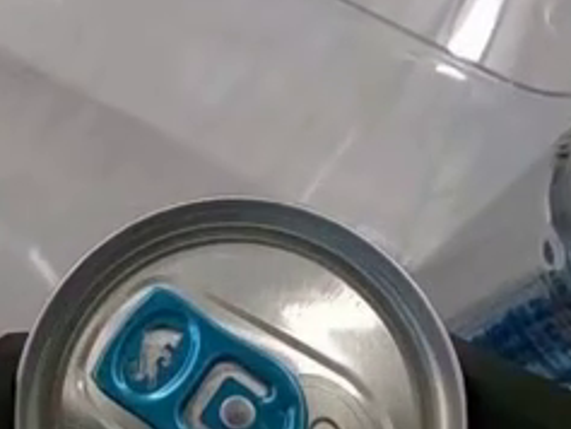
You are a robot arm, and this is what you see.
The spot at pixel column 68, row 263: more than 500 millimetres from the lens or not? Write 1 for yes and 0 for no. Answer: 0
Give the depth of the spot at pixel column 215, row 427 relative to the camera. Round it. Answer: Roughly 9 centimetres from the viewpoint.
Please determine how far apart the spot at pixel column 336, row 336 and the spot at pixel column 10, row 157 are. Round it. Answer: About 19 centimetres apart.
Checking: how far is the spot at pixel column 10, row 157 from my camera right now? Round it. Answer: The depth is 25 centimetres.
